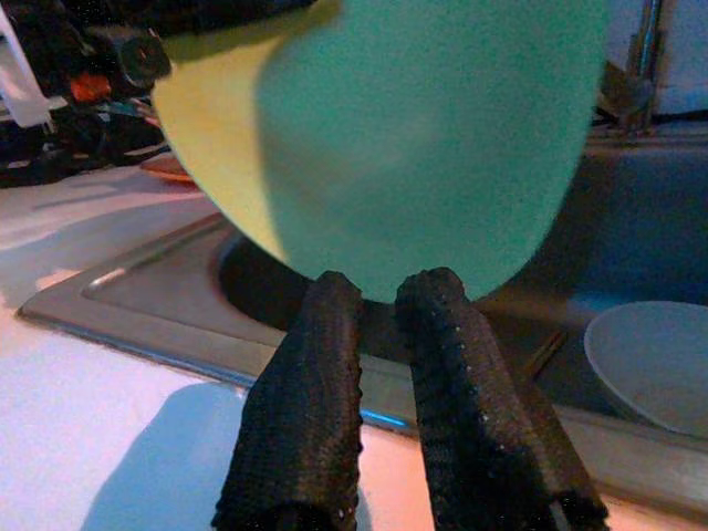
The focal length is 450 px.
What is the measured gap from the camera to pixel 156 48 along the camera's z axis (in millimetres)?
156

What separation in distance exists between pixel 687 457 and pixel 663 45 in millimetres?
441

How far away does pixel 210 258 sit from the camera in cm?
22.9

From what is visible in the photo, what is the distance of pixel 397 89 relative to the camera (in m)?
0.187

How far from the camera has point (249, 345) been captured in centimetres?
15.4

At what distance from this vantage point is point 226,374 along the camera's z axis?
144 millimetres

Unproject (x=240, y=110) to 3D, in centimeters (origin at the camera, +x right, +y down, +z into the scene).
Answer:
(-4.9, -6.6, 19.5)

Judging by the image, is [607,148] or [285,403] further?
[607,148]

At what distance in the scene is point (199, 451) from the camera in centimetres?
12.0

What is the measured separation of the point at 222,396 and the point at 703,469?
126 millimetres

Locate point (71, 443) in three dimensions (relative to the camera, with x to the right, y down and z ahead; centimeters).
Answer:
(-8.1, 5.3, 12.9)

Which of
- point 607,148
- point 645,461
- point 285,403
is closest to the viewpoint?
point 285,403

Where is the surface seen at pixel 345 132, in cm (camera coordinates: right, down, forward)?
(-0.3, -5.7, 19.5)

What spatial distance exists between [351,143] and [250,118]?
46 millimetres

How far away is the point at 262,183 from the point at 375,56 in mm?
72

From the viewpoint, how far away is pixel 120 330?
175 millimetres

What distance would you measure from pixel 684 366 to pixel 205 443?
0.348 meters

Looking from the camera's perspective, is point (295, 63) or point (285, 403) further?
point (295, 63)

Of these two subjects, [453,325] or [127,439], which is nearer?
[453,325]

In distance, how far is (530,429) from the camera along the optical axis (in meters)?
0.057

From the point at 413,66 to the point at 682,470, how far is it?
6.30 inches

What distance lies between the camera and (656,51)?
0.408m

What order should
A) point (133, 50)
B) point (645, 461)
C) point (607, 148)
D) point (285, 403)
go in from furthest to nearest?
1. point (607, 148)
2. point (133, 50)
3. point (645, 461)
4. point (285, 403)
